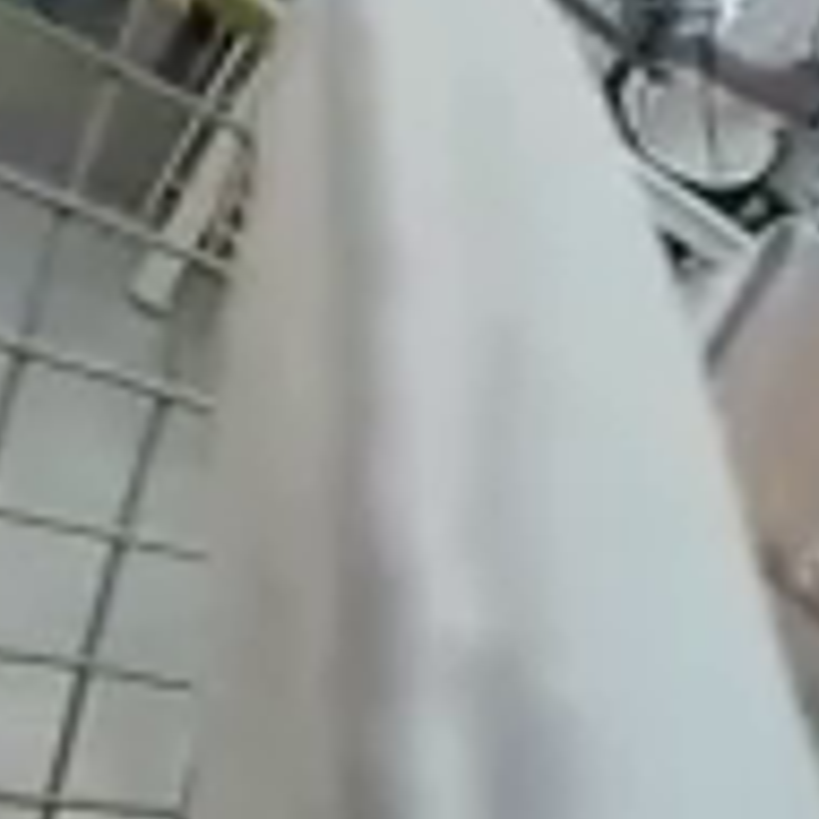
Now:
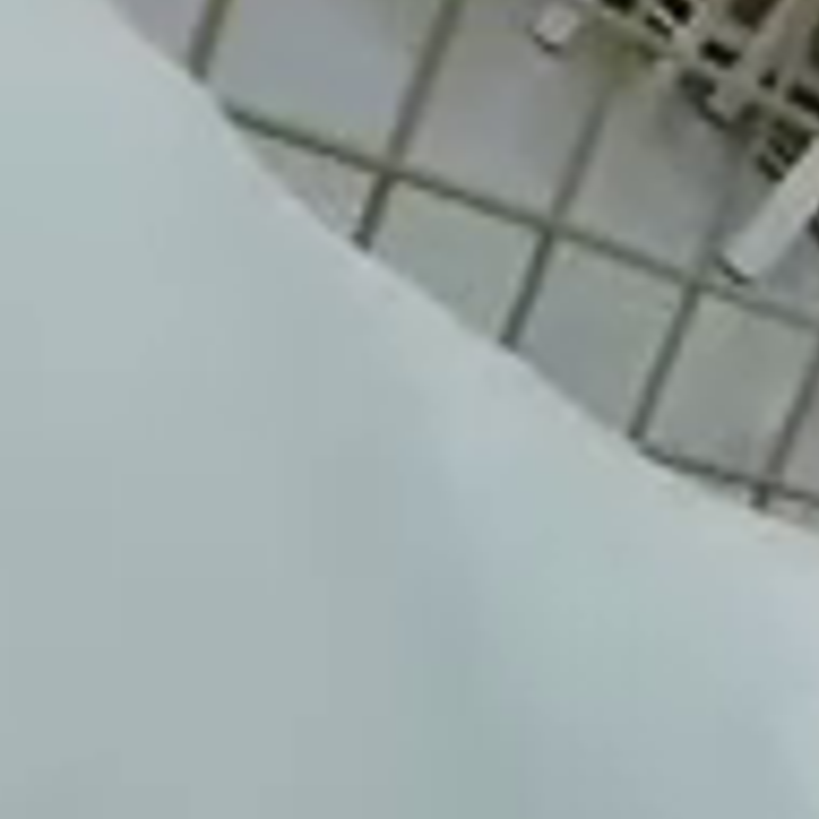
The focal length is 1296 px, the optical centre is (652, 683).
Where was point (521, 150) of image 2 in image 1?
[100, 445]
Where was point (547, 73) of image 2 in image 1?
[141, 341]
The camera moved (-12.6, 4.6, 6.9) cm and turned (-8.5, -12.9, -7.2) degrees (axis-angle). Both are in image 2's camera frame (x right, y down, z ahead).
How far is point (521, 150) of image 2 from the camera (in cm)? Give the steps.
Match in image 1: (100, 445)
Lens distortion: too large to triangulate
Estimated depth ≈ 184.1 cm
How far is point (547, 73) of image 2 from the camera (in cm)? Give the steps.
Match in image 1: (141, 341)
Lens distortion: too large to triangulate
Estimated depth ≈ 216.9 cm
